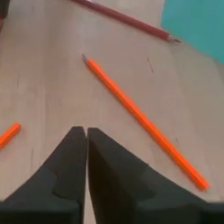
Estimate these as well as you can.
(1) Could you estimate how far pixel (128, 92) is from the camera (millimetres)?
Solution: 302 millimetres
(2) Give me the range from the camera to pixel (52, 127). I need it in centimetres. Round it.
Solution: 26 centimetres
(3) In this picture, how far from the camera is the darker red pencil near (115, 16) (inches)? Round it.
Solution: 14 inches
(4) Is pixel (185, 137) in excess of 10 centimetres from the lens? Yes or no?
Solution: yes
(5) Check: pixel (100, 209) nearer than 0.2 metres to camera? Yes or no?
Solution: yes
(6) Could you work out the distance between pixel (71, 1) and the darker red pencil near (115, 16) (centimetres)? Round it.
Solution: 6 centimetres
